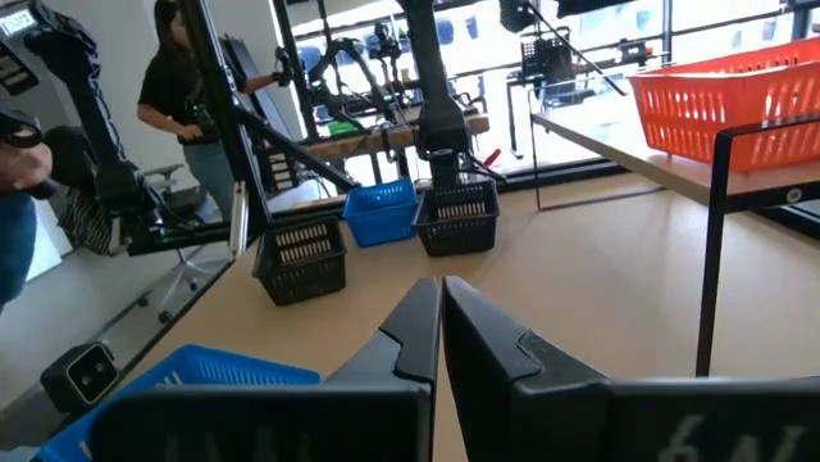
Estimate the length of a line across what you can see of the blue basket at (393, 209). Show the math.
True span ≈ 10.9 cm
Edges: (347, 220), (417, 206)
Apparent span = √((417 − 347)² + (220 − 206)²) = 71 px
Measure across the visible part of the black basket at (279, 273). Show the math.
True span ≈ 11.5 cm
Edges: (253, 274), (345, 251)
Apparent span = √((345 − 253)² + (274 − 251)²) = 95 px
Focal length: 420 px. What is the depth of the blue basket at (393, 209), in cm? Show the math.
Distance = focal length × true span ÷ apparent span = 420 × 10.9 ÷ 71 = 64.5 cm
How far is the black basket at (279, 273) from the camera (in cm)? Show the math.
Distance = focal length × true span ÷ apparent span = 420 × 11.5 ÷ 95 = 50.8 cm
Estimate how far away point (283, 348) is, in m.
0.431
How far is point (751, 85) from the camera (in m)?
0.212
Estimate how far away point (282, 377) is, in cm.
31.5
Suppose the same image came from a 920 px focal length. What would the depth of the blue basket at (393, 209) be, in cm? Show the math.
Distance = focal length × true span ÷ apparent span = 920 × 10.9 ÷ 71 = 141.2 cm
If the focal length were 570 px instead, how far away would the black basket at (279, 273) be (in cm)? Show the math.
Distance = focal length × true span ÷ apparent span = 570 × 11.5 ÷ 95 = 69.0 cm
